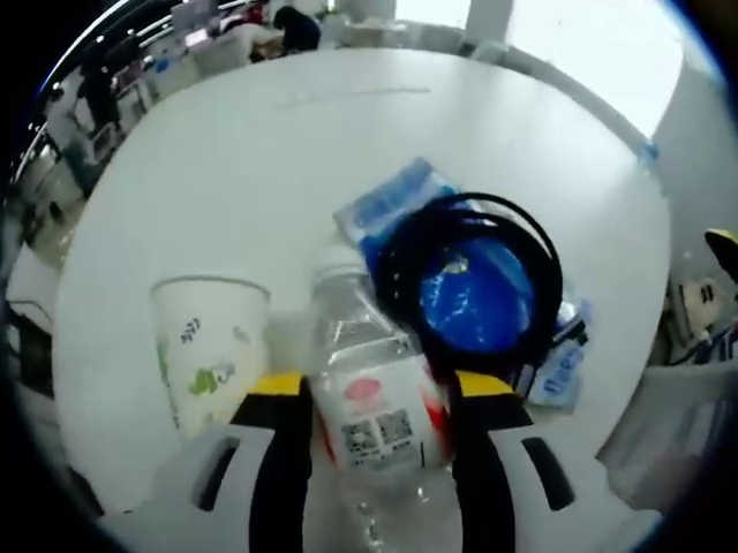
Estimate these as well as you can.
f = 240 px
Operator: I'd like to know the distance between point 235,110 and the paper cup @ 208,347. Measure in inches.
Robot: around 17.2 inches
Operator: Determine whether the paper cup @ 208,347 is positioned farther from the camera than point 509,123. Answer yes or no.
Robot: no
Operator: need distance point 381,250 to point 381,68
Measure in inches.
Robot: around 23.2 inches
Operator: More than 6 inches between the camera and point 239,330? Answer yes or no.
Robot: no
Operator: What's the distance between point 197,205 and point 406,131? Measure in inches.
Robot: around 10.1 inches
